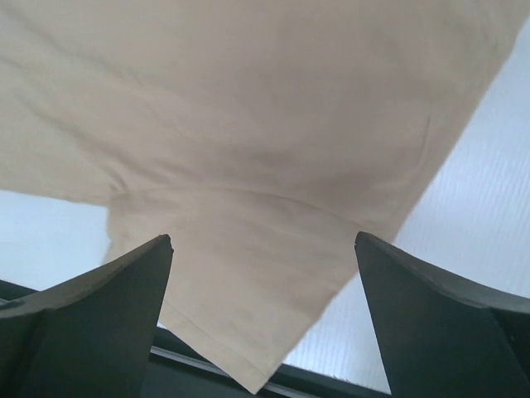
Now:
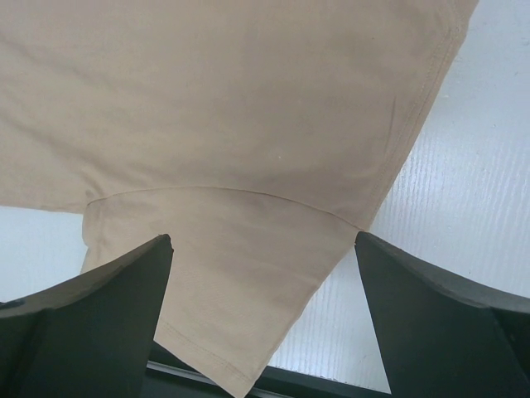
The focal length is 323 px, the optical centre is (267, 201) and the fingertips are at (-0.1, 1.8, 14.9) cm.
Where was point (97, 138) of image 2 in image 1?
[123, 133]
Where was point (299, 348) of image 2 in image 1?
[314, 349]
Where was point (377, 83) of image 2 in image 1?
[414, 95]
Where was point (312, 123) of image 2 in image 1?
[344, 131]
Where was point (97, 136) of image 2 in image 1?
[123, 131]
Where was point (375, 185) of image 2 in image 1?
[404, 196]
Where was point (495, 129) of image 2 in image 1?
out of view
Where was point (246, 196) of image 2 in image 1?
[272, 201]
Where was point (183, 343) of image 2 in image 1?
[200, 337]
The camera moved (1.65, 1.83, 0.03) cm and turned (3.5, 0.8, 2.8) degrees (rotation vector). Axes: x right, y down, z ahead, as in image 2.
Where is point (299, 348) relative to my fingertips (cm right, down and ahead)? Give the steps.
In image 1: (314, 349)
Lens distortion: small
With the camera's turn undone = (314, 349) rotated by (-3.5, -0.8, -2.8) degrees = (319, 371)
Shift in y = 371 - 348 = 23 px
Pixels from centre = 371 - 201 = 170 px
Depth = (focal length * move down - pixels from centre * move ahead) / shift = (323 * 1.83 - 170 * 0.03) / 23 = (591.09 - 5.1) / 23 = 585.99 / 23 = 25.5 cm
Right of the camera = (x - centre x) * depth / focal length = (299 - 267) * 25.5 / 323 = 2.5 cm
Down from the camera = (y - centre y) * depth / focal length = (348 - 201) * 25.5 / 323 = 11.6 cm
From the fingertips = (right, down, depth) - fingertips = (2.5, 11.6, 25.5) - (-0.1, 1.8, 14.9) = (2.6, 9.8, 10.6) cm
Between the fingers? no
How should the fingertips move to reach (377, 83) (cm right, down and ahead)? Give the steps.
In image 1: (414, 95)
Lens distortion: small
With the camera's turn undone = (414, 95) rotated by (-3.5, -0.8, -2.8) degrees = (401, 110)
Shift in y = 110 - 83 = 27 px
Pixels from centre = 110 - 201 = -91 px
Depth = (focal length * move down - pixels from centre * move ahead) / shift = (323 * 1.83 - (-91) * 0.03) / 27 = (591.09 - (-2.73)) / 27 = 593.82 / 27 = 22.0 cm
Right of the camera = (x - centre x) * depth / focal length = (377 - 267) * 22.0 / 323 = 7.5 cm
Down from the camera = (y - centre y) * depth / focal length = (83 - 201) * 22.0 / 323 = -8.0 cm
From the fingertips = (right, down, depth) - fingertips = (7.5, -8.0, 22.0) - (-0.1, 1.8, 14.9) = (7.6, -9.8, 7.1) cm
Between the fingers? no
